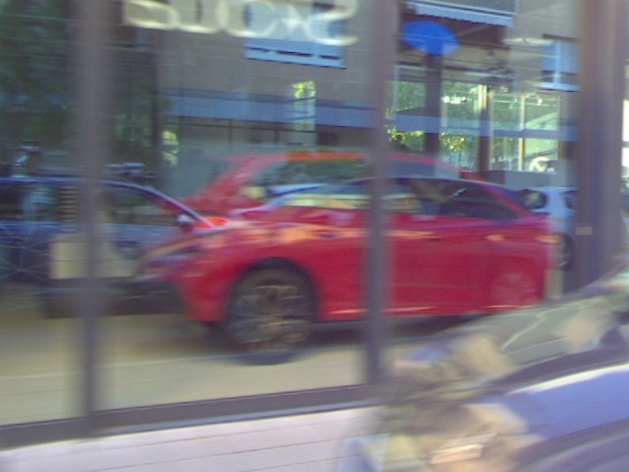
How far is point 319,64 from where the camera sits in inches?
826

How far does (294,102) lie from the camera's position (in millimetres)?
20150

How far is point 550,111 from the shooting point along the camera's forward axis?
23160 millimetres

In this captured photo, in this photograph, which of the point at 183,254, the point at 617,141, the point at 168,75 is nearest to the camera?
the point at 617,141

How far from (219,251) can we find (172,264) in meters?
0.86

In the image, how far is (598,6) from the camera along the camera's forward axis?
228 inches

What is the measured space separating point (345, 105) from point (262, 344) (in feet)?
45.1

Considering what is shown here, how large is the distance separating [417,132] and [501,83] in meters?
2.59

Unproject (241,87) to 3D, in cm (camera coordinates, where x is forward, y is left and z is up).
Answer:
(2043, 157, 323)

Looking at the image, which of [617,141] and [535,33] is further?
[535,33]

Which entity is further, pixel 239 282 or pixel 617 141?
pixel 239 282

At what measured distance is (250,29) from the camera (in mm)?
20659

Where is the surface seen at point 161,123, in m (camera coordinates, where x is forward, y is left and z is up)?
(21.26, 3.39, 2.49)

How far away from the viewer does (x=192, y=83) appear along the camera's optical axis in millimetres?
20097

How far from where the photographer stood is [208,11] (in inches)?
793

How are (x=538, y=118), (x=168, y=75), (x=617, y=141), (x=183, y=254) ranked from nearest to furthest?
(x=617, y=141) → (x=183, y=254) → (x=168, y=75) → (x=538, y=118)

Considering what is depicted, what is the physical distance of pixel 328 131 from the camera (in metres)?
21.1

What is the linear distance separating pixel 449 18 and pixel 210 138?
24.4 ft

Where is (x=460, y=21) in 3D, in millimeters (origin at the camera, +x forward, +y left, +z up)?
(23508, -3944, 5674)

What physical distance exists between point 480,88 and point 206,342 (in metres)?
16.1

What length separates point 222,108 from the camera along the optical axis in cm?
1965

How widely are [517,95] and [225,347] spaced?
1745 centimetres

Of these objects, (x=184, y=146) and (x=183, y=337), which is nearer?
(x=183, y=337)
